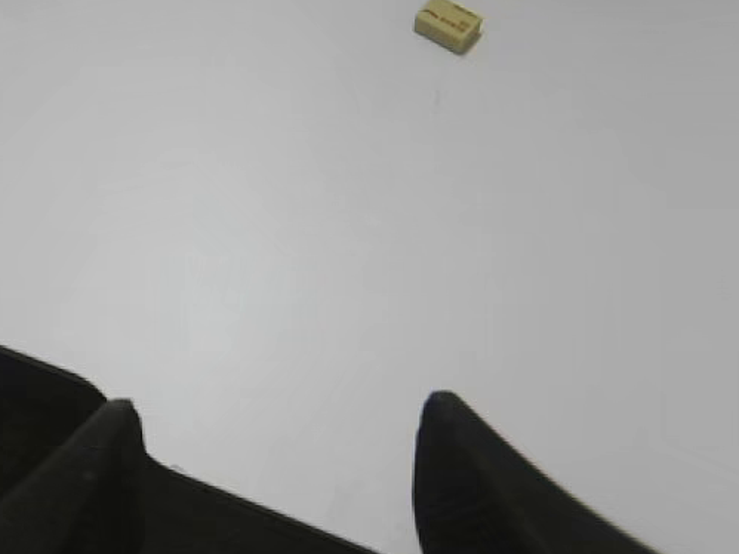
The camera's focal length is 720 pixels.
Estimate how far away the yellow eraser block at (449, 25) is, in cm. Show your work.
Actual size: about 3.3 cm
Edges: (422, 10), (476, 39)
Size in pixels = sqrt((476 - 422)^2 + (39 - 10)^2) = 61 px
Depth = focal length * actual size / size in pixels = 720 * 3.3 / 61 = 39.0 cm
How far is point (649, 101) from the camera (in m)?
0.384
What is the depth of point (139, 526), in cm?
11.4
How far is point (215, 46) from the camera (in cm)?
40.8
